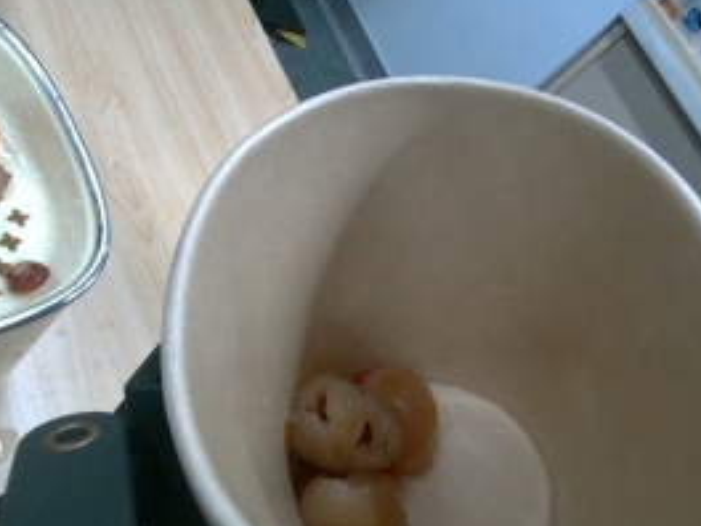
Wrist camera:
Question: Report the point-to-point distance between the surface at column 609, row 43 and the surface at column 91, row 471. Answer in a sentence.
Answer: The estimated distance from the surface at column 91, row 471 to the surface at column 609, row 43 is 1489 mm.

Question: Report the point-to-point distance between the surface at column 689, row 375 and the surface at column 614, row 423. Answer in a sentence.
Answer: The estimated distance from the surface at column 614, row 423 to the surface at column 689, row 375 is 23 mm.

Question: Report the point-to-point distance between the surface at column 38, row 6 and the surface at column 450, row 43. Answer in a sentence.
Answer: The estimated distance from the surface at column 450, row 43 to the surface at column 38, row 6 is 1357 mm.

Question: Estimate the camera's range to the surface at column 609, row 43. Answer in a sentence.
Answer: The z-distance from the camera to the surface at column 609, row 43 is 1308 mm.

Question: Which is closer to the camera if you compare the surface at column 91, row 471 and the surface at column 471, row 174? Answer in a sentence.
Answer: Of the surface at column 91, row 471 and the surface at column 471, row 174, the lower depth value goes to the surface at column 91, row 471.

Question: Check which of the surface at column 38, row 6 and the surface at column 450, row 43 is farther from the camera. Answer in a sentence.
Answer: Between the surface at column 38, row 6 and the surface at column 450, row 43, the greater distance from the camera belongs to the surface at column 450, row 43.

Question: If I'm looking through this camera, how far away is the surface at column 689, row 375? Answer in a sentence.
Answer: The range from the camera to the surface at column 689, row 375 is 79 mm.

